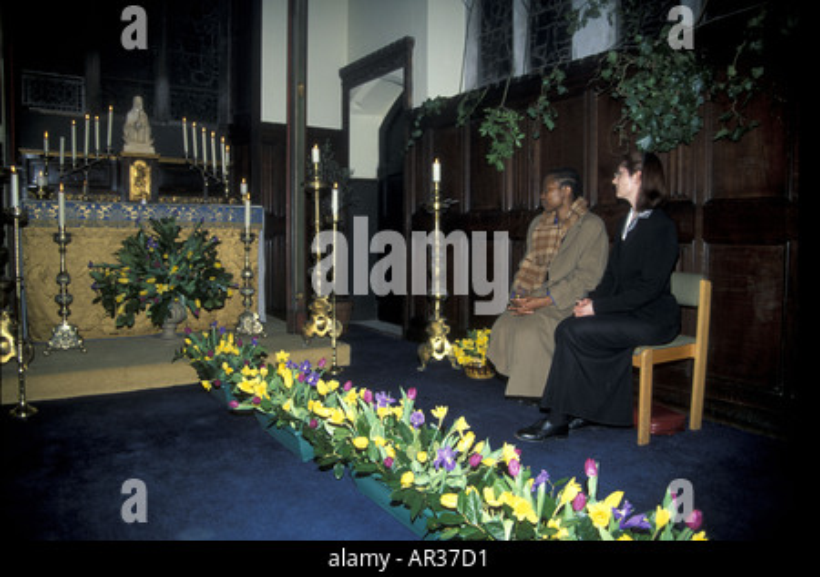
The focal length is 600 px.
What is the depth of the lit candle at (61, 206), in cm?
435.2
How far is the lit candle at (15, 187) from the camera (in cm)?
393.9
